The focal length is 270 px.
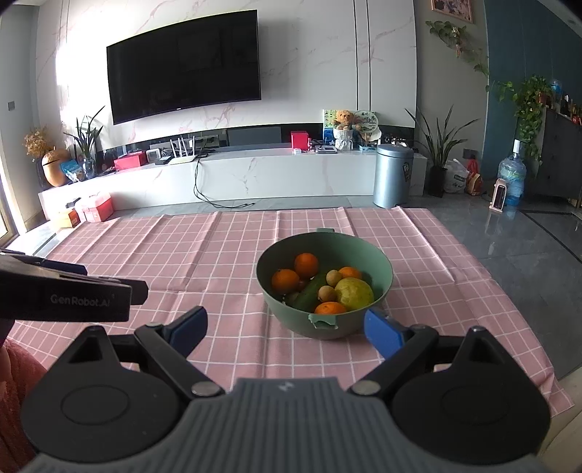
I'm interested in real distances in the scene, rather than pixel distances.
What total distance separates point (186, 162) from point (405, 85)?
1.736m

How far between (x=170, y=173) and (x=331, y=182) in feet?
3.747

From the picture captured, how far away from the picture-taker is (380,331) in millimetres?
109

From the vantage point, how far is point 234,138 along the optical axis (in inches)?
76.56

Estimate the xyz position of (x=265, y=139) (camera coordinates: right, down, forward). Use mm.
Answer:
(-165, -804, 1970)

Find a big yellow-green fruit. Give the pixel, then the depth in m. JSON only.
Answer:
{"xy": [355, 293], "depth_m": 0.356}

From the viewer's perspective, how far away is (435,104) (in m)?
1.743

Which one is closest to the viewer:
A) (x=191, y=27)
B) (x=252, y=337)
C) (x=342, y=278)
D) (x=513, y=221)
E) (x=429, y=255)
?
(x=252, y=337)

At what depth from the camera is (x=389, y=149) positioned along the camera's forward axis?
5.001ft

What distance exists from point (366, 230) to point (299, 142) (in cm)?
140.0

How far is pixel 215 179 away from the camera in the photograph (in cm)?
181.7

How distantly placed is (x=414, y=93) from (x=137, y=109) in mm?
2115

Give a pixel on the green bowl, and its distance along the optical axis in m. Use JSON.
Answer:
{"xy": [324, 328], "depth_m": 0.290}

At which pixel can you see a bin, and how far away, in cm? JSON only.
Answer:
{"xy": [394, 175], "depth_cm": 155.9}

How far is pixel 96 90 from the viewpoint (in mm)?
1562

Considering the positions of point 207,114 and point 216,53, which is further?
point 207,114

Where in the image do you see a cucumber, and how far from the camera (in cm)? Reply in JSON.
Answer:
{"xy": [311, 291], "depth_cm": 38.0}

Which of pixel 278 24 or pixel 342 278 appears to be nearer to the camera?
pixel 342 278

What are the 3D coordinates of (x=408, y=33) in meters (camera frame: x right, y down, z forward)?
(0.923, -1.611, 1.442)

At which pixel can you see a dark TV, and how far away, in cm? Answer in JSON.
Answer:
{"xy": [182, 66], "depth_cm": 150.0}

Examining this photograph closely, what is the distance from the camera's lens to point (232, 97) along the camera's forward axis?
165.6 centimetres

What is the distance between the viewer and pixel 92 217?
1713 millimetres
